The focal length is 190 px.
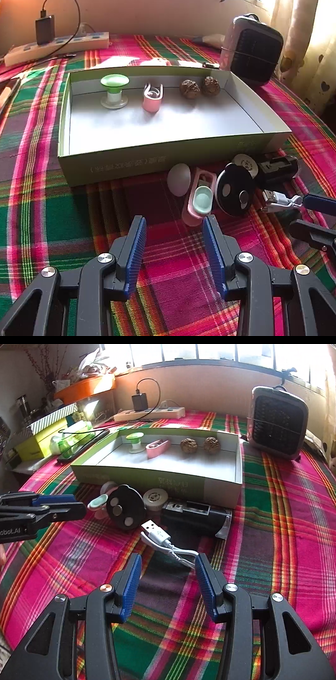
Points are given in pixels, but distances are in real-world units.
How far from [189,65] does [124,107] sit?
0.205 metres

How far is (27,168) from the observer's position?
0.147m

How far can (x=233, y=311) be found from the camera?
0.342 feet

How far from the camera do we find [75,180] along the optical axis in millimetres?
138

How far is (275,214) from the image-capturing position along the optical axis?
162 millimetres

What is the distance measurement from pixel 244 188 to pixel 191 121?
0.353ft

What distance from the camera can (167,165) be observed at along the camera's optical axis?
162 mm

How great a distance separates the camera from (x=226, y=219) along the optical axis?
15.2 cm

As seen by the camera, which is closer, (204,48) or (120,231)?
(120,231)

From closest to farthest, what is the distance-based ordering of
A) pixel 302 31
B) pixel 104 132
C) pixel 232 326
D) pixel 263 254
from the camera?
pixel 232 326
pixel 263 254
pixel 104 132
pixel 302 31

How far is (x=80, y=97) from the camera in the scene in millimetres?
218

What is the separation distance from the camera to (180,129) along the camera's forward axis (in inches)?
8.28

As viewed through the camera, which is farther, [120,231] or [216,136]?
[216,136]

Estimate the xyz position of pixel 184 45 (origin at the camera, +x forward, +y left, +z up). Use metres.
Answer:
(0.453, -0.042, 0.336)

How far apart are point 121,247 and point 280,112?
34.4 cm

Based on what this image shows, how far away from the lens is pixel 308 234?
0.123 metres

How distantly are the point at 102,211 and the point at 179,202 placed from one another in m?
0.062

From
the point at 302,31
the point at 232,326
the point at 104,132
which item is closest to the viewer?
the point at 232,326

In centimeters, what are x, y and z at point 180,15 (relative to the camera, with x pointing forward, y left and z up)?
(44.8, -3.3, 45.8)

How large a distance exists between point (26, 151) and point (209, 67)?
35.1 cm

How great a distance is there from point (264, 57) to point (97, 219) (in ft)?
1.214

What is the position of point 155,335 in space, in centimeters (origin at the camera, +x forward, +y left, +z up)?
(8.9, 0.9, -10.6)
